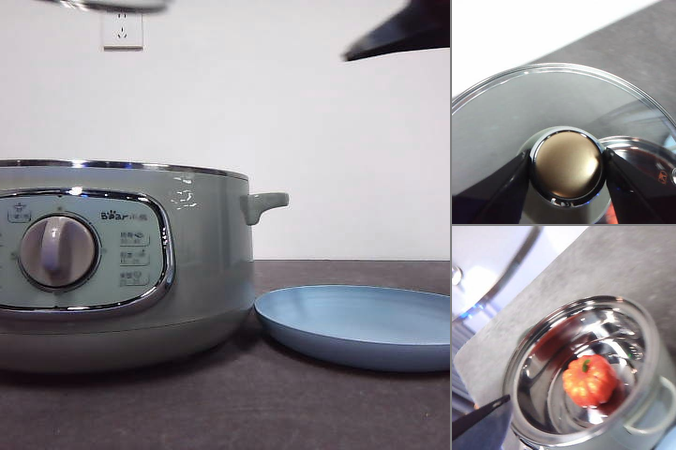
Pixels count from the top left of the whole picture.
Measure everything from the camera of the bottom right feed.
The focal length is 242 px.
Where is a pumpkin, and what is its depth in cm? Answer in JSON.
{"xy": [590, 381], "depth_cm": 34.5}
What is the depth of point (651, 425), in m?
0.28
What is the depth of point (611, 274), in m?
0.66
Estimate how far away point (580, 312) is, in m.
0.40
